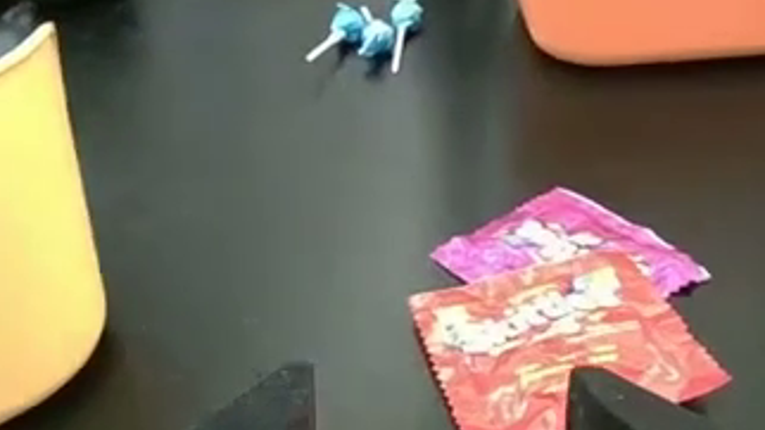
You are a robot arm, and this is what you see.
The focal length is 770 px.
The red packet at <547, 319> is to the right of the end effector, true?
Yes
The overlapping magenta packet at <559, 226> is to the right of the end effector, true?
Yes
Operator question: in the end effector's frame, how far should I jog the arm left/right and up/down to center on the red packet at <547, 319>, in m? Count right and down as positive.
0.049, 0.050
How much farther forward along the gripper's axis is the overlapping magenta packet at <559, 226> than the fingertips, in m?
0.208
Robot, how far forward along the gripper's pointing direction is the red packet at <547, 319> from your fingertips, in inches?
5.7
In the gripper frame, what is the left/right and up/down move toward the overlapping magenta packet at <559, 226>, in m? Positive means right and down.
0.066, 0.036
